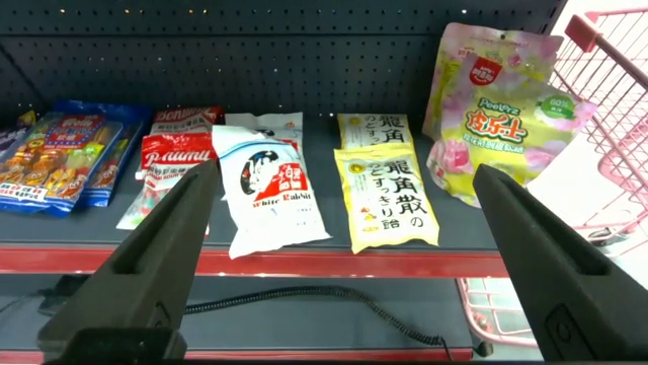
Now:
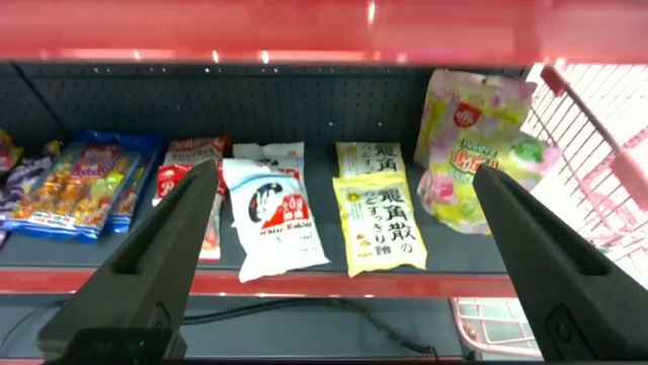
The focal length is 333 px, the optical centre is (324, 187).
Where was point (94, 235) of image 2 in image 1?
[67, 208]
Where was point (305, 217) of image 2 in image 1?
[303, 188]
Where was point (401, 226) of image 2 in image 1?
[410, 199]
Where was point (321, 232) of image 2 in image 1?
[321, 206]
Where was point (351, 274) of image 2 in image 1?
[355, 250]
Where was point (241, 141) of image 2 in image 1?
[234, 111]
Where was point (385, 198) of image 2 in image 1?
[392, 169]
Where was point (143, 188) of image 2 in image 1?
[125, 160]
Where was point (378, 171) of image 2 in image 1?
[383, 143]
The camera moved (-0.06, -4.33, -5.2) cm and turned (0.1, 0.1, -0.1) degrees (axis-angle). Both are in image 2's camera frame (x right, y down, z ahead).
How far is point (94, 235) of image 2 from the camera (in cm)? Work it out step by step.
In image 1: (67, 208)
Lens distortion: small
Corrected for the turn = (67, 208) rotated by (-0.1, -0.1, 0.1) degrees = (66, 208)
Parallax in x = 66 - 94 = -28 px
Pixels from centre = 66 - 324 = -258 px
Depth = (focal length · move right - pixels from centre · move ahead) / parallax = (333 · (-0.06) - (-258) · (-5.2)) / (-28) = (-19.98 - 1341.6) / (-28) = -1361.58 / (-28) = 48.6 cm
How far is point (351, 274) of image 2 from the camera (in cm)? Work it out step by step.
In image 1: (355, 250)
Lens distortion: small
Corrected for the turn = (355, 250) rotated by (-0.1, -0.1, 0.1) degrees = (354, 251)
Parallax in y = 251 - 274 = -23 px
Pixels from centre = 251 - 187 = 64 px
Depth = (focal length · move down - pixels from centre · move ahead) / parallax = (333 · (-4.33) - 64 · (-5.2)) / (-23) = (-1441.89 - (-332.8)) / (-23) = -1109.09 / (-23) = 48.2 cm
